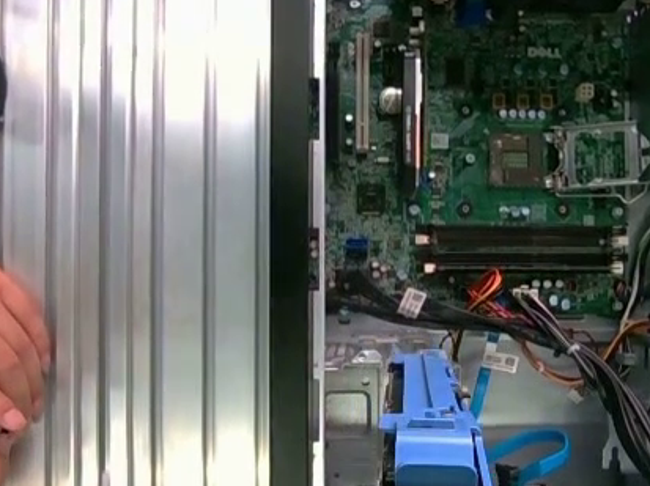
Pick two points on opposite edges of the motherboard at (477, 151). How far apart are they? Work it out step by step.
Real span ~ 20.1 cm
Edge pixels: (464, 286), (491, 23)
Apparent span = sqrt((491 - 464)**2 + (286 - 23)**2) = 264 px
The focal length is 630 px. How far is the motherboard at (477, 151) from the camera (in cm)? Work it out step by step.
Depth = focal length * real span / apparent span = 630 * 20.1 / 264 = 48.0 cm
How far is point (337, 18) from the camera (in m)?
0.47
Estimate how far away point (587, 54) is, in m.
0.48
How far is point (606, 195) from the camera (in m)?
0.47
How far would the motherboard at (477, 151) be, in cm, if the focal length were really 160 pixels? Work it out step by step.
Depth = focal length * real span / apparent span = 160 * 20.1 / 264 = 12.2 cm
